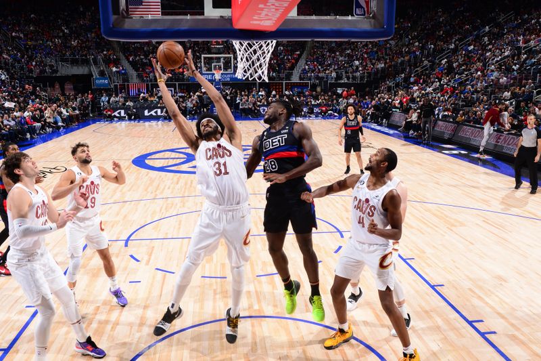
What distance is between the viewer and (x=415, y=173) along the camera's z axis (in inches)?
462

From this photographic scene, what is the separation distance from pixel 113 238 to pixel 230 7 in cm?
443

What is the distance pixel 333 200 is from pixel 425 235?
2.45 meters

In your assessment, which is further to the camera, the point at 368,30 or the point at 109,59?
the point at 109,59

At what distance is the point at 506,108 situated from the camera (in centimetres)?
1337

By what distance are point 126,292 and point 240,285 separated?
1847mm

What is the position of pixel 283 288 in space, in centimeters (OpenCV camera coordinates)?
(15, 126, 520)

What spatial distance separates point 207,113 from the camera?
427 centimetres

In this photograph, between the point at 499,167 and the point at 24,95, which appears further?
the point at 24,95

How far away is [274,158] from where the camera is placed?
4316mm

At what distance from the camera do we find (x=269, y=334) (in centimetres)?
431

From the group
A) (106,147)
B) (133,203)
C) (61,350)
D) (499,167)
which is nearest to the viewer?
(61,350)

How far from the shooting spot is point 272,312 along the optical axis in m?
4.74

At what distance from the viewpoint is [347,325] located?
4.16 m

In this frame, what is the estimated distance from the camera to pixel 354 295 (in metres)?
4.89

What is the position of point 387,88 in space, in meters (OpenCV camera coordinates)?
(7.61, -5.97, 28.91)

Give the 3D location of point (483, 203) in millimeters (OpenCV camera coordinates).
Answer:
(4199, 454, 8797)

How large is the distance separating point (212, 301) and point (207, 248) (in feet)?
4.15

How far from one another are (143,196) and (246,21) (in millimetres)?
4332

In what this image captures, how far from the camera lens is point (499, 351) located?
4.02m

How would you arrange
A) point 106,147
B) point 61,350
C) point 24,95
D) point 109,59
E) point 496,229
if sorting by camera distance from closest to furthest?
point 61,350 < point 496,229 < point 106,147 < point 24,95 < point 109,59

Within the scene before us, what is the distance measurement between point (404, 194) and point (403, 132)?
54.5ft

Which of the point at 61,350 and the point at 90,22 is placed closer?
the point at 61,350
